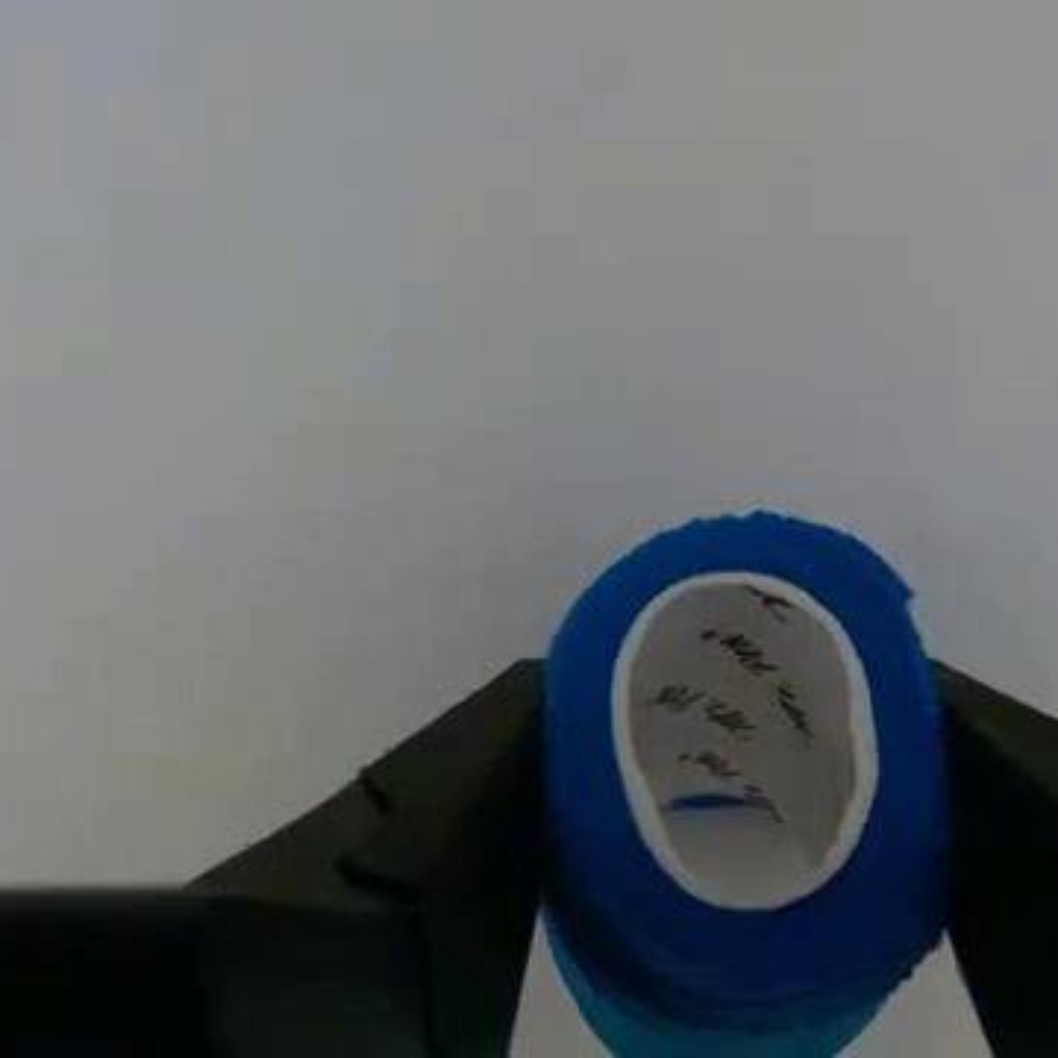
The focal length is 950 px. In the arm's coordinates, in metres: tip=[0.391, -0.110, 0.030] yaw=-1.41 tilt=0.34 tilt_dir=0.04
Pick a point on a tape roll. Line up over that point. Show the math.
Tape roll: pixel (742, 771)
Where the gripper would land: (722, 696)
Gap right in the picture ≈ 0.004 m
Gap up in the picture ≈ -0.011 m
Picture right, in the arm's axes = (cos(yaw), sin(yaw)) = (cos(-1.41), sin(-1.41)) = (0.160, -0.987)
Picture up, in the arm's axes = (-sin(yaw), cos(yaw)) = (0.987, 0.160)
Move = gap right * picture right + gap up * picture up = 0.004 * (0.160, -0.987) + (-0.011) * (0.987, 0.160) = (-0.010, -0.006) m
Goal = tip + move = (0.391, -0.110) + (-0.010, -0.006) = (0.381, -0.116) m
Distance to move = sqrt((-0.010)^2 + (-0.006)^2) = 0.012 m
Lined up before moving (within 0.02 m)? 0.012 < 0.02, so yes
